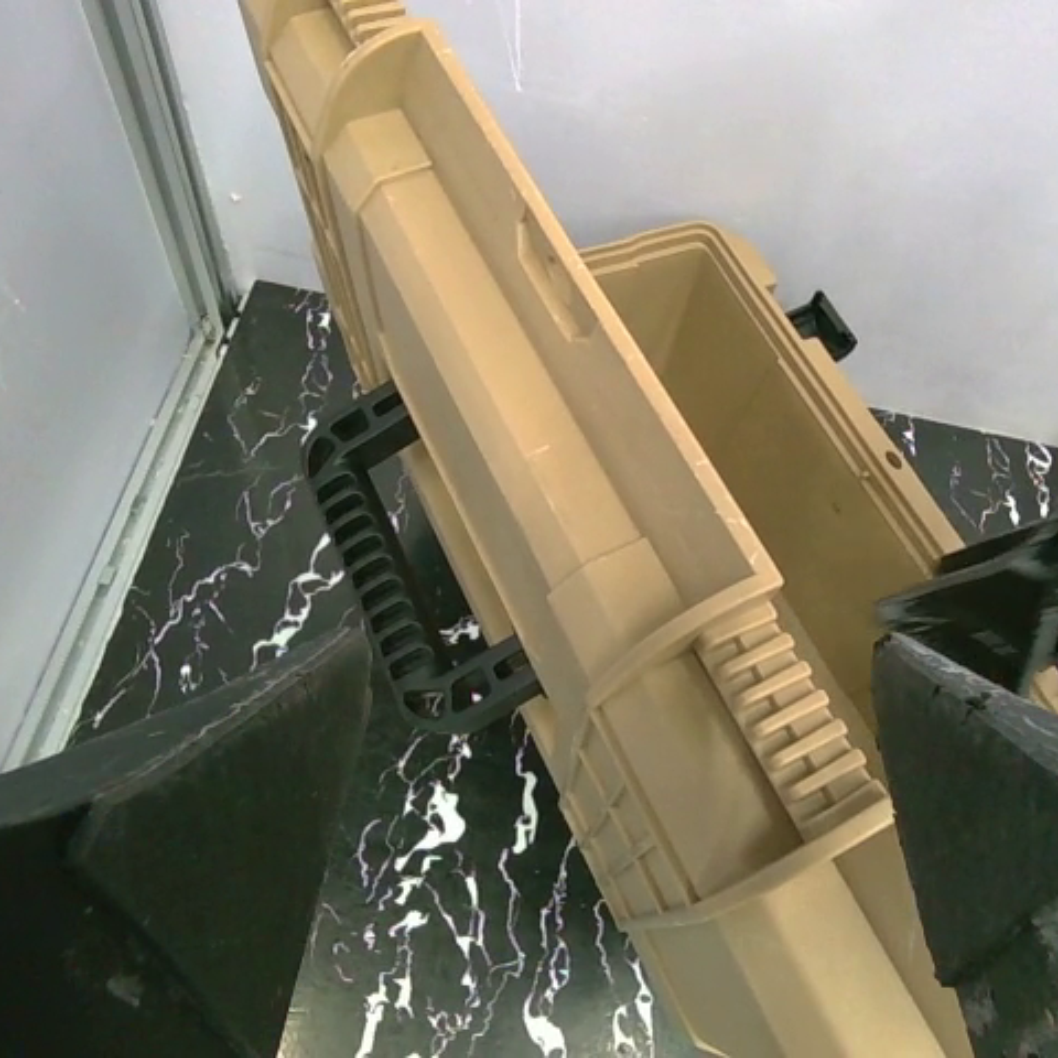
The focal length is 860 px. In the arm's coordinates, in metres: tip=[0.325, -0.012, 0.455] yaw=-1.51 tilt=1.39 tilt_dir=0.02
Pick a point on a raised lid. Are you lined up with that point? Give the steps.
Raised lid: at (646, 662)
Going straight down, the gripper lands at: (470, 921)
Offset right in the image ≈ 0.016 m
Offset up in the image ≈ 0.018 m
Image right, in the arm's axes = (cos(yaw), sin(yaw)) = (cos(-1.51), sin(-1.51)) = (0.061, -0.998)
Image up, in the arm's axes = (-sin(yaw), cos(yaw)) = (0.998, 0.061)
Move = offset right * image right + offset up * image up = 0.016 * (0.061, -0.998) + 0.018 * (0.998, 0.061) = (0.019, -0.015) m
New position = tip + move = (0.325, -0.012) + (0.019, -0.015) = (0.344, -0.027) m
Length of the move = sqrt(0.019^2 + (-0.015)^2) = 0.024 m
Lined up (within 0.02 m)? 0.024 >= 0.02, so no
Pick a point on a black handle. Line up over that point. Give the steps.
Black handle: at (393, 574)
Going straight down, the gripper lands at: (470, 921)
Offset right in the image ≈ -0.055 m
Offset up in the image ≈ 0.100 m
Image right, in the arm's axes = (cos(yaw), sin(yaw)) = (cos(-1.51), sin(-1.51)) = (0.061, -0.998)
Image up, in the arm's axes = (-sin(yaw), cos(yaw)) = (0.998, 0.061)
Move = offset right * image right + offset up * image up = -0.055 * (0.061, -0.998) + 0.100 * (0.998, 0.061) = (0.096, 0.061) m
New position = tip + move = (0.325, -0.012) + (0.096, 0.061) = (0.421, 0.049) m
Length of the move = sqrt(0.096^2 + 0.061^2) = 0.114 m
Lined up before the move (within 0.02 m)? 0.114 >= 0.02, so no
